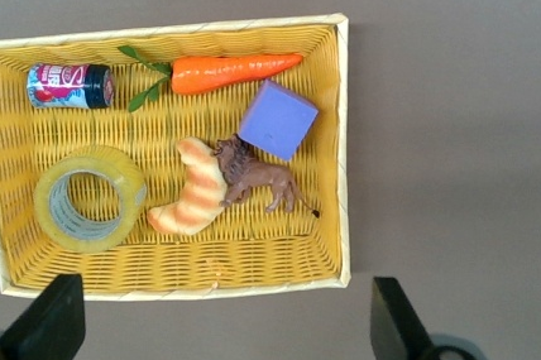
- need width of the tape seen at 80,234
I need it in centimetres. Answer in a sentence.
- A gripper closing on the tape seen at 80,234 needs an opening of about 12.0 cm.
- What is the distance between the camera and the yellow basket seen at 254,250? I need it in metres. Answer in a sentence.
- From the lens, the yellow basket seen at 254,250 is about 0.569 m away.
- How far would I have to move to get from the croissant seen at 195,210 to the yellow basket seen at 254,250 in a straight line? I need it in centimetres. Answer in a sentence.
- Going straight from the croissant seen at 195,210 to the yellow basket seen at 254,250 covers 8.7 cm.
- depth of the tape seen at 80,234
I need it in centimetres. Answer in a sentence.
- The tape seen at 80,234 appears at a camera distance of 54.8 cm.
